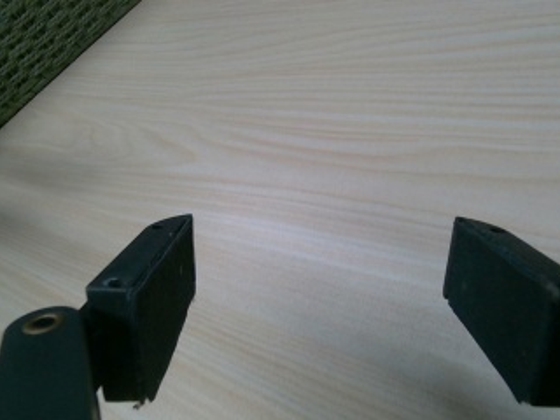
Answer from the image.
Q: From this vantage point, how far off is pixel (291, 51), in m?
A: around 0.274 m
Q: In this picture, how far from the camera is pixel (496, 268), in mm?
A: around 74 mm
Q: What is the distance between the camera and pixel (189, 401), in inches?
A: around 5.8 in
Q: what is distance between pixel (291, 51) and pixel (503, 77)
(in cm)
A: around 14.2 cm
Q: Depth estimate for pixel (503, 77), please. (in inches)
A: around 7.6 in
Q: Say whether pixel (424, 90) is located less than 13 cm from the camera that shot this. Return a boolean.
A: false
